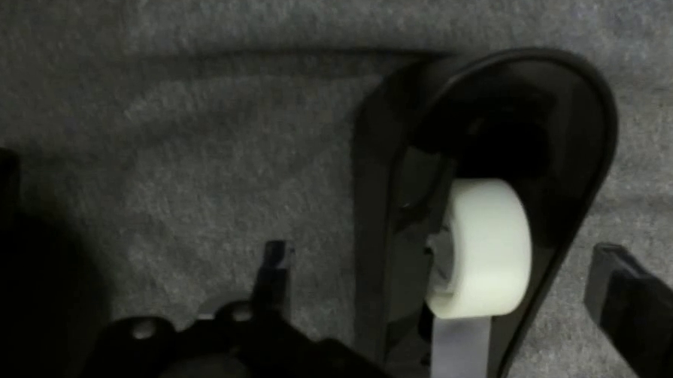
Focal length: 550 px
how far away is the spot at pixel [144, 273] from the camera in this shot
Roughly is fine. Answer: Around 21 cm
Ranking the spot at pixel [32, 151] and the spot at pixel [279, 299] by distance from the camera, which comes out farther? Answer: The spot at pixel [32, 151]
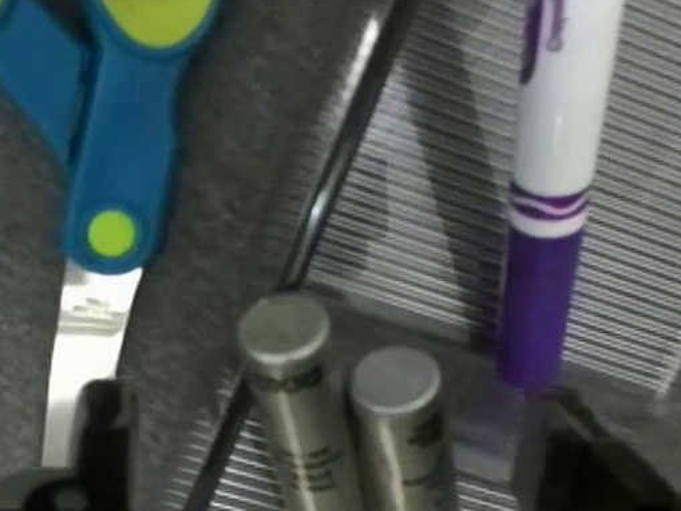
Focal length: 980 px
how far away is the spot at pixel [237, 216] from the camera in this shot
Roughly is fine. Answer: Around 22 cm
